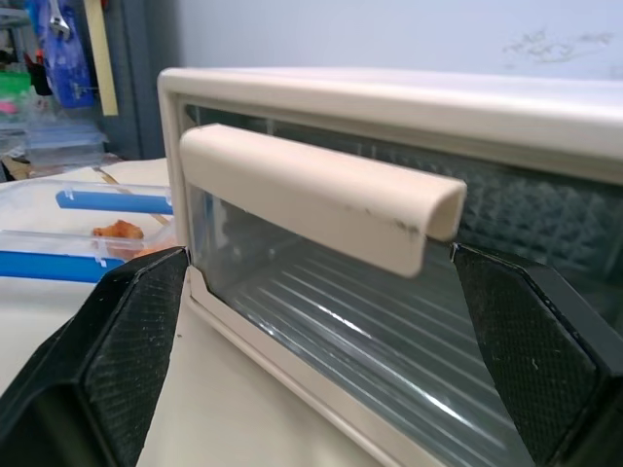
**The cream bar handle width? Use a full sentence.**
The physical width of the cream bar handle comes out to 3.5 cm.

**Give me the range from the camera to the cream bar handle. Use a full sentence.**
The estimated depth of the cream bar handle from the camera is 13.4 cm.

